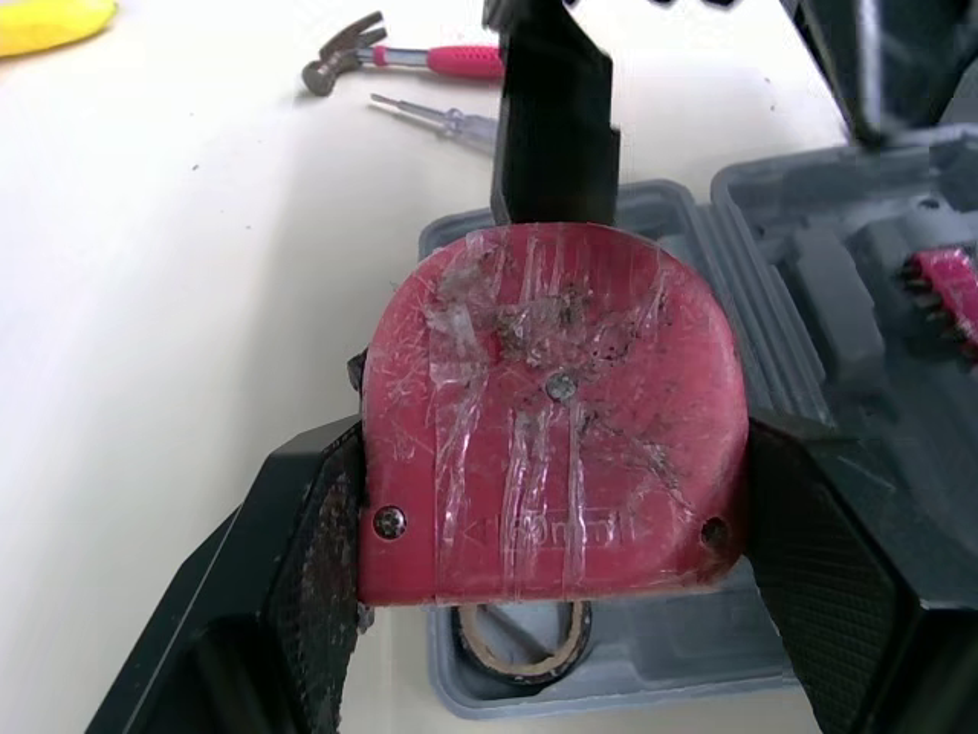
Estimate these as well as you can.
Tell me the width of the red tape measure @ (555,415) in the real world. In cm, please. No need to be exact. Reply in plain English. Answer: To grasp the red tape measure @ (555,415), the gripper must open about 6 cm.
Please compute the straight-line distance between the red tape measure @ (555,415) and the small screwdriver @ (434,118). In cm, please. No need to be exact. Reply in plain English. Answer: The real-world distance between the red tape measure @ (555,415) and the small screwdriver @ (434,118) is approximately 29 cm.
